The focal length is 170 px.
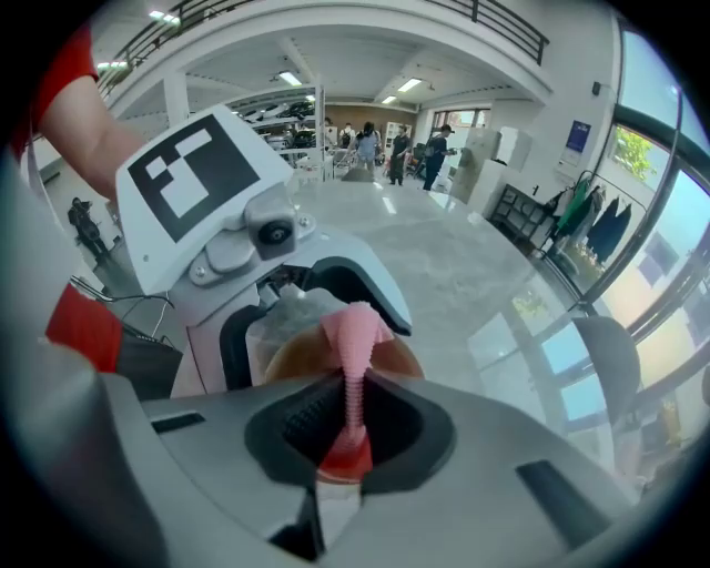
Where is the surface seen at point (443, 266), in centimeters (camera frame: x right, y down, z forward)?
(16.3, -3.6, 30.2)

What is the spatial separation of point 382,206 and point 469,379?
1.470 ft

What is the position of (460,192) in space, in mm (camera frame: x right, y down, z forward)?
(2162, -1983, 2959)

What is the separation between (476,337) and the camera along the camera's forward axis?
209 mm

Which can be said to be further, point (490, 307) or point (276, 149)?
point (276, 149)

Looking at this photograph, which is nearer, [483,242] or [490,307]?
[490,307]

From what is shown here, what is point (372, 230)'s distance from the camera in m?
0.36

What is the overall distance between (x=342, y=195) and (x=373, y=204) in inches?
4.40

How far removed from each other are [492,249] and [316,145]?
2457 mm

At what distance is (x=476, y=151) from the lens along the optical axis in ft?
7.53

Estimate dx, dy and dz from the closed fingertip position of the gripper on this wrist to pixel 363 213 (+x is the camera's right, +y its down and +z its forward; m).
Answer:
(0.018, -0.240, 0.306)

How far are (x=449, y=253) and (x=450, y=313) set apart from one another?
0.532 feet

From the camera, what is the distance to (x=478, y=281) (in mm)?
287

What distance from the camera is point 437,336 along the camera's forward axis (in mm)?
207

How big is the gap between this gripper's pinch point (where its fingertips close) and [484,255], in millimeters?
416

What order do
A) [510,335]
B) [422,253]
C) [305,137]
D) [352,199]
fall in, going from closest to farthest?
[510,335], [422,253], [352,199], [305,137]

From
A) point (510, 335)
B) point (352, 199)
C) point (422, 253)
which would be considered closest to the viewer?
point (510, 335)

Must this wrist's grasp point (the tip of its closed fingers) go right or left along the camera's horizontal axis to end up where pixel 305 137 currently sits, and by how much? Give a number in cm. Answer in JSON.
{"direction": "left", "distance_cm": 71.7}

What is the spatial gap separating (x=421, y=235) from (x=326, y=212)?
0.804 feet

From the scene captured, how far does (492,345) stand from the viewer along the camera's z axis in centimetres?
20.1

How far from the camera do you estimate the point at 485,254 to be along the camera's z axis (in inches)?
13.93

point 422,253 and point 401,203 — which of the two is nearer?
point 422,253

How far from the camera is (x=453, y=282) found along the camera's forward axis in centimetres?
27.7

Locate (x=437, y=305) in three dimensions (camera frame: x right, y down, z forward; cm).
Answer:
(12.0, 3.1, 24.1)

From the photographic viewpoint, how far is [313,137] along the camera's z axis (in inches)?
69.66
